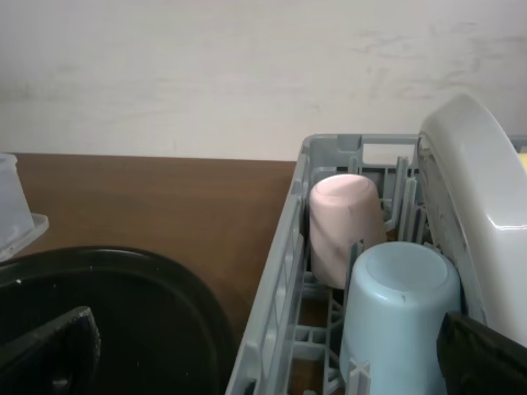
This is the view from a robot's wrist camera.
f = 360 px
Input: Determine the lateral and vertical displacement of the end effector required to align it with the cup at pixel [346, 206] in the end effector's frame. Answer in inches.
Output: 2.5 inches to the right, 2.3 inches down
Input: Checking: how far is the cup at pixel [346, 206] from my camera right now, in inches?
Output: 11.4 inches
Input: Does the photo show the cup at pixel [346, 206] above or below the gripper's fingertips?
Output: above
